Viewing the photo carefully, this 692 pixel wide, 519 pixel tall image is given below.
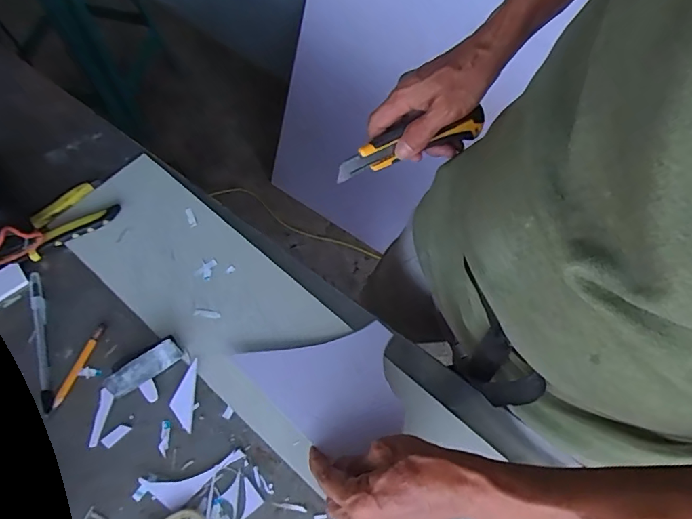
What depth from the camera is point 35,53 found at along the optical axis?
131.6 cm

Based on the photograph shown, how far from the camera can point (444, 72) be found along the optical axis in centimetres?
40.4

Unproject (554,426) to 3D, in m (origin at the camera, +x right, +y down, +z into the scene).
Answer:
(0.186, 0.149, 0.415)

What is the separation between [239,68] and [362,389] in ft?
5.07

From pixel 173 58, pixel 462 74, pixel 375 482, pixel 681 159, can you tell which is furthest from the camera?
pixel 173 58

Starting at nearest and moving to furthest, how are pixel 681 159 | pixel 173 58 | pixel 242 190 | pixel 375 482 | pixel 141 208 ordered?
pixel 681 159, pixel 375 482, pixel 141 208, pixel 242 190, pixel 173 58

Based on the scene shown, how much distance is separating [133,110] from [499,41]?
1.46 metres

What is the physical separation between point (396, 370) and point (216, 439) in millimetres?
188

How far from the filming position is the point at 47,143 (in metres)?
0.57

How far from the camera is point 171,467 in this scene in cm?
43.5

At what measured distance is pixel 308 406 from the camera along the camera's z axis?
1.498 feet

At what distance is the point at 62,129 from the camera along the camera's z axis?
0.59m

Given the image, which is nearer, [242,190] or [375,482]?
[375,482]

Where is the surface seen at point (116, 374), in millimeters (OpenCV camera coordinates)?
(-217, 109, 441)

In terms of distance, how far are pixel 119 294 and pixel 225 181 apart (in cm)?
101.2

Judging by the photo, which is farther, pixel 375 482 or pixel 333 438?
pixel 333 438

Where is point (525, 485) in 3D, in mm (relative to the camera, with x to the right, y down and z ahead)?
(124, 156, 322)

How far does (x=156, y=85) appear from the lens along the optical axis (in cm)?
159.4

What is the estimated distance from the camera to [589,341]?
0.28 m

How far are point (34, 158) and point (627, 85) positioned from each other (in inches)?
23.85

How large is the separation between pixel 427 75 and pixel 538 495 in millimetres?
342

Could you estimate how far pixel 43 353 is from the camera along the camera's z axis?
47.0cm
